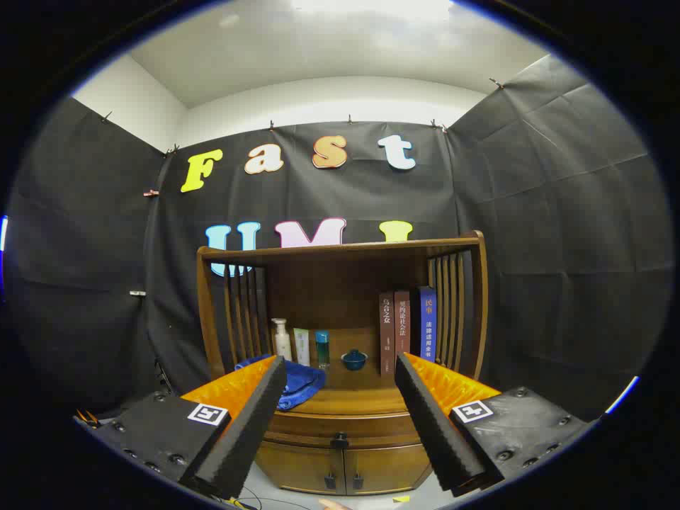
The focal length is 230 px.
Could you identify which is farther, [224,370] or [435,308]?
[435,308]

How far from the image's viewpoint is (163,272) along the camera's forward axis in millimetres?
1061

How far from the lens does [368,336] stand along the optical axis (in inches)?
27.51

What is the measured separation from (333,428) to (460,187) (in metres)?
1.36

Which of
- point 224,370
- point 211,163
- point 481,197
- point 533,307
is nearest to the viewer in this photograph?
point 224,370

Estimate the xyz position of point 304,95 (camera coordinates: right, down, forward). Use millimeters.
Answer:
(-272, -1429, 1378)

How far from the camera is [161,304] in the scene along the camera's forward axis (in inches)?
40.27

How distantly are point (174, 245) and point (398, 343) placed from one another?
1.27 meters

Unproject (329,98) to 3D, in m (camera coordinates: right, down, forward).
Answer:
(-0.078, -1.368, 1.365)

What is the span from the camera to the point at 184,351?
1.03m

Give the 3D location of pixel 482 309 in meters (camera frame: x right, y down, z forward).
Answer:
(0.261, 0.113, 0.357)

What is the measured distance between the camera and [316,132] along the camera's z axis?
4.120ft

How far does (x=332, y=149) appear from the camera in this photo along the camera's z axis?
1224 millimetres

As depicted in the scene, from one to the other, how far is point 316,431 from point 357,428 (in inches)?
3.45

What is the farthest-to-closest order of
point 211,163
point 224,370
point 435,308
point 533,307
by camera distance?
1. point 211,163
2. point 533,307
3. point 435,308
4. point 224,370

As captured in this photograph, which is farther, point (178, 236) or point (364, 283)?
point (178, 236)

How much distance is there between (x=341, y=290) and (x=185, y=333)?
1016mm

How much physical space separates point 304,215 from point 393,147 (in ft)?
2.34

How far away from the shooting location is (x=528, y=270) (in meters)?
0.69

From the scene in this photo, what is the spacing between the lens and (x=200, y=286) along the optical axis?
40.2cm

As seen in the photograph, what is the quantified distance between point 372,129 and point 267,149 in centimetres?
66.7

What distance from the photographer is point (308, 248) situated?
396 millimetres

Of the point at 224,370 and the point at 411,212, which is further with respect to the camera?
the point at 411,212
